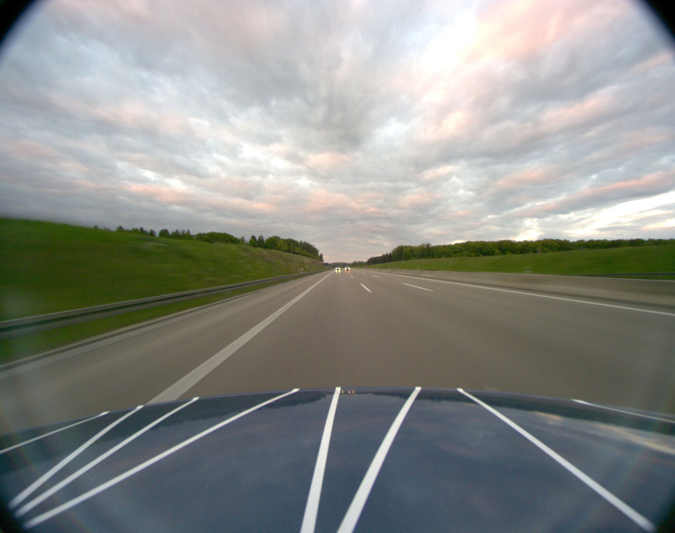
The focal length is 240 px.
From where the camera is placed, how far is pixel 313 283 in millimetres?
23676

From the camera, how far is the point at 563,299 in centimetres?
1013

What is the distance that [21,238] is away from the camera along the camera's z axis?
9.44 m

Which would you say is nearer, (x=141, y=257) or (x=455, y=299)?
(x=455, y=299)

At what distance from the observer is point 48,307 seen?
23.7 ft

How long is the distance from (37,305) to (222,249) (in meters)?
21.9

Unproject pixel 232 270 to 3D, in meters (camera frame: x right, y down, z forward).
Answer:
(-9.99, 0.09, 22.29)

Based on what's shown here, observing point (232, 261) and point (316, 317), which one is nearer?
point (316, 317)

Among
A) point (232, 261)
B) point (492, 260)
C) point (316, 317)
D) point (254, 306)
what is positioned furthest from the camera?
point (492, 260)

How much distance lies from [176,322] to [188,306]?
2.00m

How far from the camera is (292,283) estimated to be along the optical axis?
78.4 feet

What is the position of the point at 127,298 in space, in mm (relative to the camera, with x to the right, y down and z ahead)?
(-8937, 1223, 10023)

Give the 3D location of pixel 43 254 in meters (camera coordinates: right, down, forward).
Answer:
(-11.66, -0.59, 9.36)

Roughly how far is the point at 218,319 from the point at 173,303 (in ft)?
5.04

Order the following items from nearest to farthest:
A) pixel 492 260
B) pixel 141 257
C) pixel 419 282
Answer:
1. pixel 141 257
2. pixel 419 282
3. pixel 492 260

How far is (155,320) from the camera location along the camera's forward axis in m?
7.73

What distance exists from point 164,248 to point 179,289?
252 inches

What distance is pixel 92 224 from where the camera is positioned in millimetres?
13363

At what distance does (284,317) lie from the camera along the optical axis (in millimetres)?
7944

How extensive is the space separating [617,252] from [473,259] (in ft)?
108

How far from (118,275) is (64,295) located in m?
3.15

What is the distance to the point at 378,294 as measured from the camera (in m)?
13.5

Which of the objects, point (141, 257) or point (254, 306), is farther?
point (141, 257)
